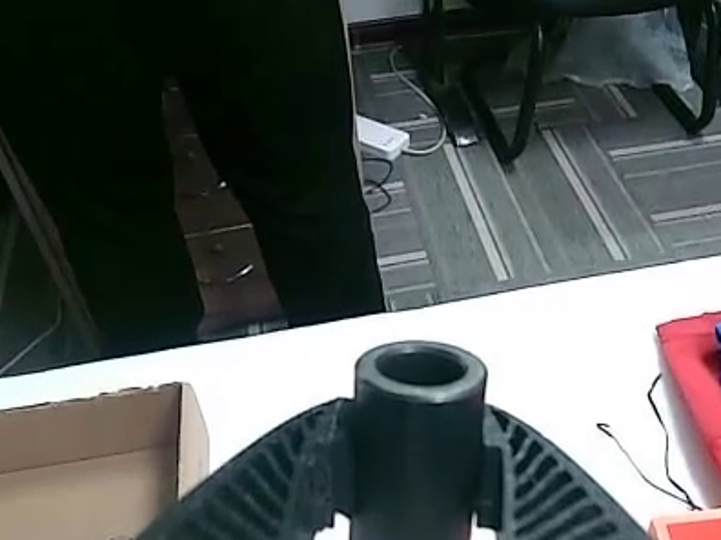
- How much is the distance from pixel (x=428, y=220) to pixel (x=91, y=437)? Answer in centimetres. Round it. Format: JSON
- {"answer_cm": 118}
- How far does the black sleeve at (x=419, y=480) lie from the point of view of this shot? Answer in centimetres. Round it. Format: JSON
- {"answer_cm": 13}
- Am I right that pixel (x=39, y=490) is closer to the camera than pixel (x=428, y=220), or not? Format: JSON
- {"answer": true}
- I'd like to know which is nearer the camera: pixel (x=91, y=437) or pixel (x=485, y=273). Format: JSON
- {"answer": "pixel (x=91, y=437)"}
- Identify whichever of pixel (x=250, y=426) and pixel (x=687, y=190) lies farther from the camera. Format: JSON
- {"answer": "pixel (x=687, y=190)"}
- Tell me if pixel (x=290, y=108) is beyond 200 cm from the camera. Format: JSON
- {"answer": false}
- If I drew a straight line from pixel (x=39, y=490) to the black sleeve at (x=419, y=480), how long would it be? Answer in centimetres. Round it. Format: JSON
- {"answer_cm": 39}
